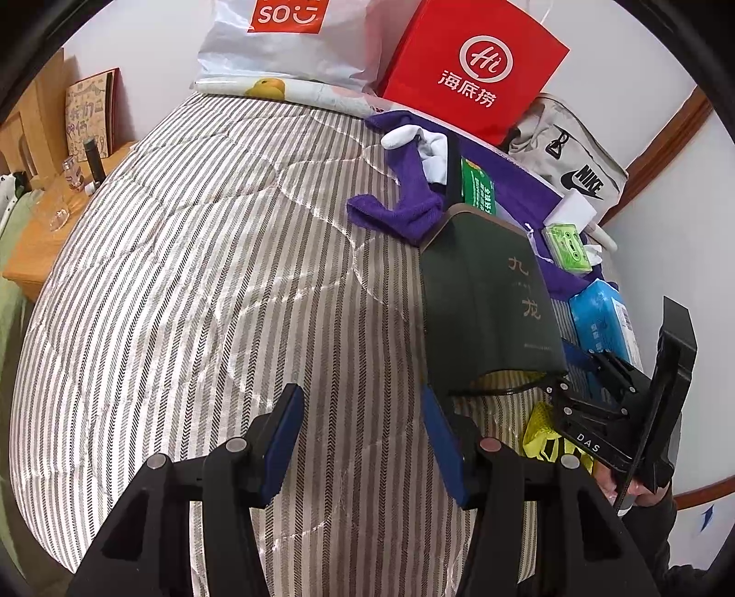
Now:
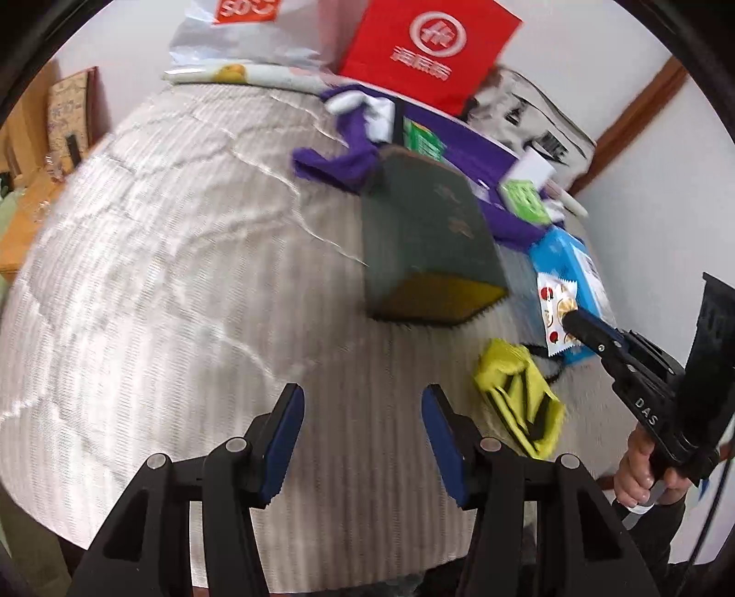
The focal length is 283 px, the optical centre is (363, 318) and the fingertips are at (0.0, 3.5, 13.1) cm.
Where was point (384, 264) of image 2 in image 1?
[454, 344]
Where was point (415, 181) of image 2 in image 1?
[486, 249]
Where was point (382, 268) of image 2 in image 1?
[453, 348]
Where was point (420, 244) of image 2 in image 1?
[492, 327]
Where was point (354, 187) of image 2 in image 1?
[415, 241]
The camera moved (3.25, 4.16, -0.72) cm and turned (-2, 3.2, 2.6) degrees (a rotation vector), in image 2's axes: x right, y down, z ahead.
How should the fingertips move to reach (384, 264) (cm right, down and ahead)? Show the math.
Same point in image 1: (454, 344)
Lens distortion: small
Corrected for the turn = (454, 344) rotated by (2, -3.2, -2.6) degrees = (438, 330)
Parallax in y = 330 - 264 = 66 px
Pixels from centre = 330 - 318 = 12 px
Depth = (focal length * move down - pixels from centre * move ahead) / parallax = (283 * 4.16 - 12 * (-0.72)) / 66 = (1177.28 - (-8.64)) / 66 = 1185.92 / 66 = 18.0 cm
Right of the camera = (x - centre x) * depth / focal length = (384 - 363) * 18.0 / 283 = 1.3 cm
Down from the camera = (y - centre y) * depth / focal length = (264 - 318) * 18.0 / 283 = -3.4 cm
Offset = (right, down, depth) - fingertips = (1.3, -3.4, 18.0) - (0.0, 3.5, 13.1) = (1.3, -6.9, 4.9) cm
Between the fingers? no
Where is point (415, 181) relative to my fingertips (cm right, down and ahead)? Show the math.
Same point in image 1: (486, 249)
Lens distortion: too large to triangulate
Depth: about 17.2 cm
Right of the camera: about 3.5 cm
Down from the camera: about -9.3 cm
Offset = (right, down, depth) - fingertips = (3.5, -9.3, 17.2) - (0.0, 3.5, 13.1) = (3.5, -12.8, 4.1) cm
Between the fingers? no
